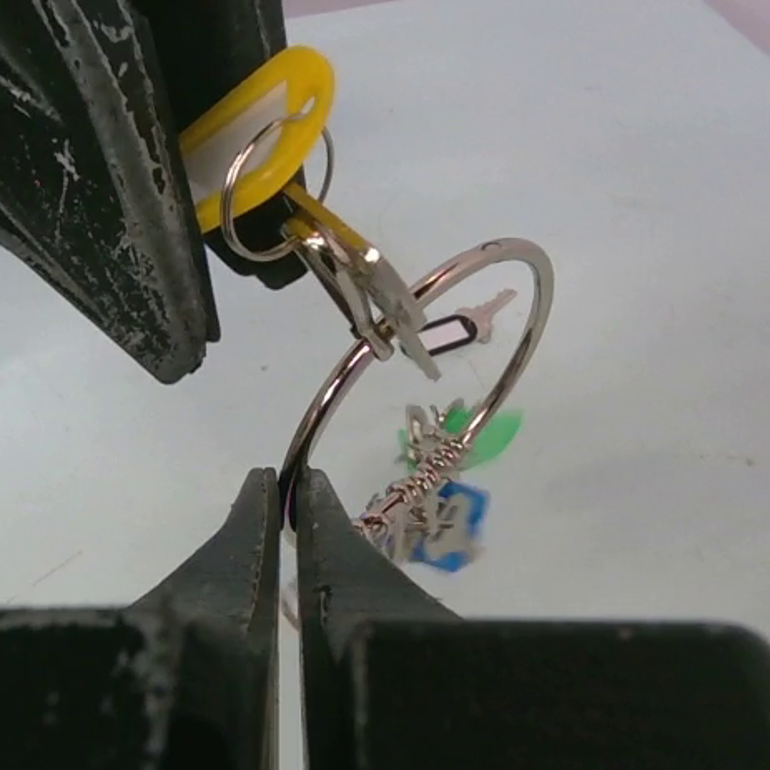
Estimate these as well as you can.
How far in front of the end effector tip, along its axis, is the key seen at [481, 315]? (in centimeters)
23.3
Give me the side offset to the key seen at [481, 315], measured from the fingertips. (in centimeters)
11.4 to the right
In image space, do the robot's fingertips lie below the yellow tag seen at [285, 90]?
yes
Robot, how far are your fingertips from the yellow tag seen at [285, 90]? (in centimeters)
8.5
